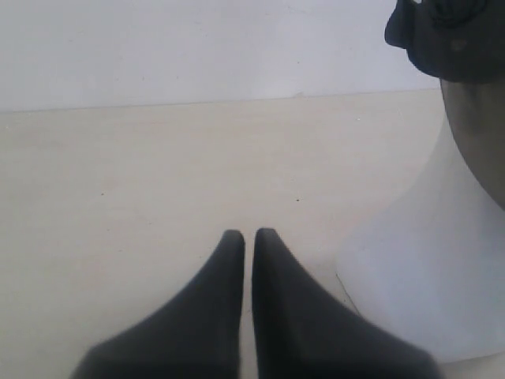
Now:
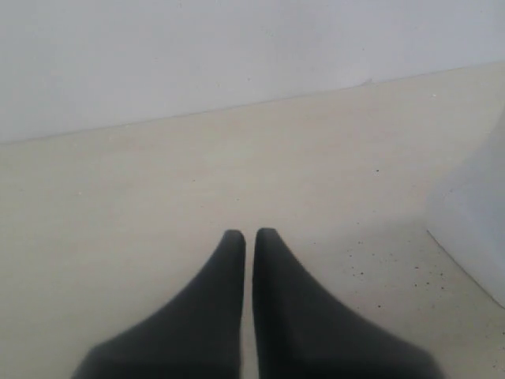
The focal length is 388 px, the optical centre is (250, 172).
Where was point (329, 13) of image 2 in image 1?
[266, 21]
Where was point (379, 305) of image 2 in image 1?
hidden
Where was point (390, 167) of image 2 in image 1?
[308, 197]
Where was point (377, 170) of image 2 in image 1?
[296, 199]
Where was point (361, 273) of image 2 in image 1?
hidden
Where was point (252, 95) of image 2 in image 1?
[177, 94]
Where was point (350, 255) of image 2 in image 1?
hidden
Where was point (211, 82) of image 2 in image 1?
[132, 75]
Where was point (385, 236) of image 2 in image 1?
hidden
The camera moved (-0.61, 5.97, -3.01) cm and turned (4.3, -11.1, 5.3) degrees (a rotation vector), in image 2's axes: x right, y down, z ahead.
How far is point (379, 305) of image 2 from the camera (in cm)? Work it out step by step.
Same point in image 1: hidden, so can't triangulate
Estimated depth: about 32.0 cm
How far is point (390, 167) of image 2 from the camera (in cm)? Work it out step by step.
Same point in image 1: (308, 197)
Lens distortion: small
Corrected for the turn = (308, 197) rotated by (-4.3, 11.1, -5.3) degrees = (392, 219)
Parallax in y = 219 - 167 = 52 px
Pixels from centre = 219 - 172 = 47 px
Depth = (focal length * move down - pixels from centre * move ahead) / parallax = (388 * 5.97 - 47 * (-3.01)) / 52 = (2316.36 - (-141.47)) / 52 = 2457.83 / 52 = 47.3 cm
